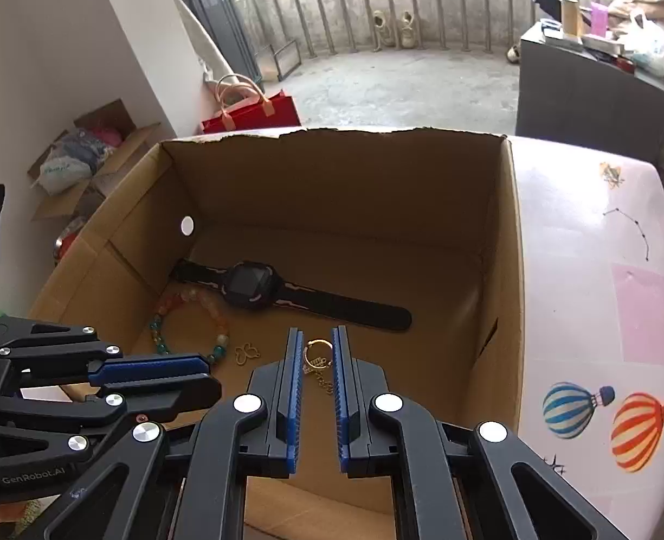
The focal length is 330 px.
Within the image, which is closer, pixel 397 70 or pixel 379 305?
pixel 379 305

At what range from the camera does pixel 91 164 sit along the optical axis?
84.8 centimetres

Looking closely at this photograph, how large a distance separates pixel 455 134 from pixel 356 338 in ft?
0.506

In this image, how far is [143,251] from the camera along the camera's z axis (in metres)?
0.258

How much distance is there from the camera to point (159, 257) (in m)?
0.277

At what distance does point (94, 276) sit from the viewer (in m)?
0.211

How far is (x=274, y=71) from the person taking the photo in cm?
169.1

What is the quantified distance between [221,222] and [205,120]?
958 mm

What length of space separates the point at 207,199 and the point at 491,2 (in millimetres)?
2066

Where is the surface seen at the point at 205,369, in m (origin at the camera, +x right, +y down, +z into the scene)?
(-0.056, 0.045, 0.136)

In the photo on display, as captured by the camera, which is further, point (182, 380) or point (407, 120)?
point (407, 120)

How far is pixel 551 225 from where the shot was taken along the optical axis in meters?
0.260

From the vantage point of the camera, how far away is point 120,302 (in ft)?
0.790

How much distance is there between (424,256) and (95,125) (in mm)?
1359

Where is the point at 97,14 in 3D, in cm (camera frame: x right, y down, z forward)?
(-71.4, -77.4, 59.3)

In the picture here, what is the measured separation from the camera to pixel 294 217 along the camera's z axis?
0.967ft

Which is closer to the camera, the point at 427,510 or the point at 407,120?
the point at 427,510

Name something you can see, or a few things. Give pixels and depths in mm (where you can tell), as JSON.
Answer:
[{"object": "black watch", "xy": [254, 284], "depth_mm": 262}, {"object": "chain", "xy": [317, 356]}, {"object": "open cardboard box", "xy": [503, 281]}, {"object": "pink table", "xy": [628, 314]}, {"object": "gold butterfly outline charm", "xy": [249, 353], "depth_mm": 245}]
